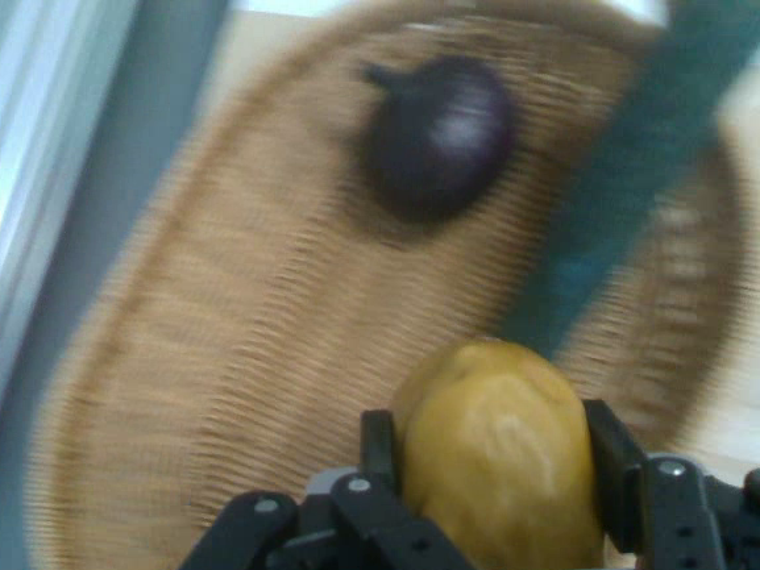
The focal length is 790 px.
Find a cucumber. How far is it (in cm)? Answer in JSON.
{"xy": [642, 186], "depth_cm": 30.2}
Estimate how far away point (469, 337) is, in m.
0.39
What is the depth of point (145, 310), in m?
0.40
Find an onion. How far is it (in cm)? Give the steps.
Location: (439, 130)
Edges: (439, 58), (439, 219)
Size in pixels = 219 - 58 = 161 px
Actual size ~ 7.3 cm
Distance = focal length * actual size / size in pixels = 790 * 7.3 / 161 = 35.8 cm
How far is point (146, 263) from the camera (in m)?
0.39
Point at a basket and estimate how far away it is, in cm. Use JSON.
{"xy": [221, 394], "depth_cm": 41.6}
